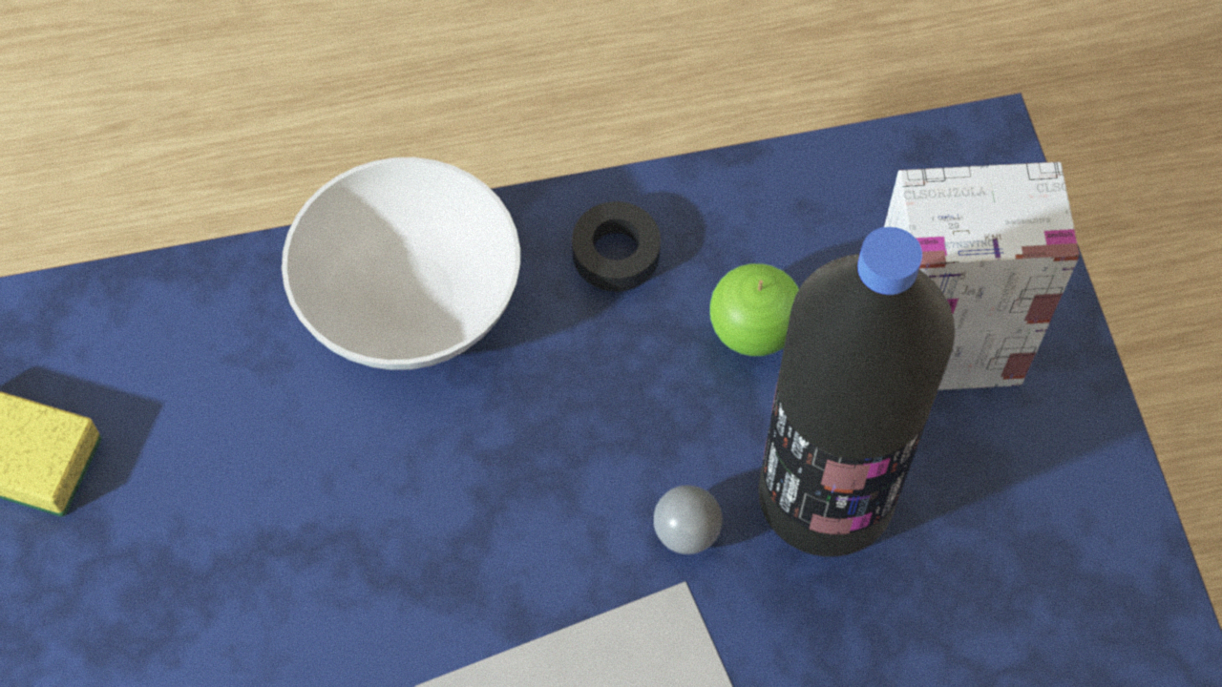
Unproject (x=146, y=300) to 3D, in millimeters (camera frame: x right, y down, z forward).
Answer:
(-313, -29, 1289)

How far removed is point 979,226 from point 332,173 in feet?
3.742

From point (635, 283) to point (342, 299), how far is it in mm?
197

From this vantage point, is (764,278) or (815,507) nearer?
(815,507)

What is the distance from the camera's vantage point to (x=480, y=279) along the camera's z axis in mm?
1284

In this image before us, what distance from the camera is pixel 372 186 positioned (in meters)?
1.288

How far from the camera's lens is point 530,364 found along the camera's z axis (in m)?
1.268

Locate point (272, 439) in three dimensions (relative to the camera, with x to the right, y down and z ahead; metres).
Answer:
(-0.220, 0.062, 1.243)

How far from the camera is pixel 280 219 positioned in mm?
2094

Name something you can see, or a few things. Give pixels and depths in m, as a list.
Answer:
- bowl (401, 262): 1.298 m

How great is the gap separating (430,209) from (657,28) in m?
0.968

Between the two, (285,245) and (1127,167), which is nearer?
(285,245)

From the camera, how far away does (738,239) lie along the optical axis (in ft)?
4.303

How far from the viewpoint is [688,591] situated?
47.09 inches

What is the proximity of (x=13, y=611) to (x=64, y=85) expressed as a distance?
3.653ft

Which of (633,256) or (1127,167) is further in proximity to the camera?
(1127,167)

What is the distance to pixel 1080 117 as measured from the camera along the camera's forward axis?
215.7cm

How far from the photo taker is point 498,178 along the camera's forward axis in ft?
6.950
